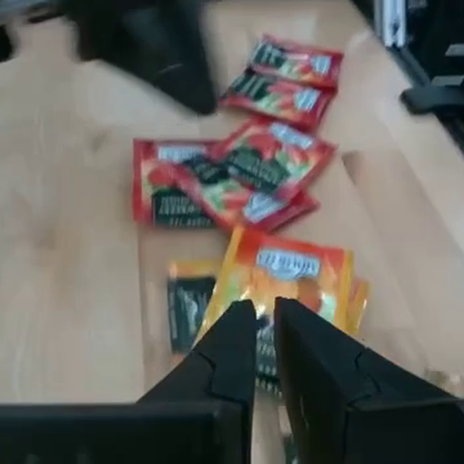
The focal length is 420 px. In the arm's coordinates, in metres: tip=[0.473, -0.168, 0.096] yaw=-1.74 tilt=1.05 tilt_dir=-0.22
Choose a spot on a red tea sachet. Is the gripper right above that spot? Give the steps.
Red tea sachet: at (273, 156)
Where the gripper would land: (227, 421)
Error right in the image: about 0.030 m
Error up in the image: about 0.161 m
Image right, in the arm's axes = (cos(yaw), sin(yaw)) = (cos(-1.74), sin(-1.74)) = (-0.168, -0.986)
Image up, in the arm's axes = (-sin(yaw), cos(yaw)) = (0.986, -0.168)
Move = error right * image right + error up * image up = 0.030 * (-0.168, -0.986) + 0.161 * (0.986, -0.168) = (0.154, -0.057) m
Target = tip + move = (0.473, -0.168) + (0.154, -0.057) = (0.627, -0.225) m
Distance to move = sqrt(0.154^2 + (-0.057)^2) = 0.164 m
Lined up (within 0.02 m)? 0.164 >= 0.02, so no
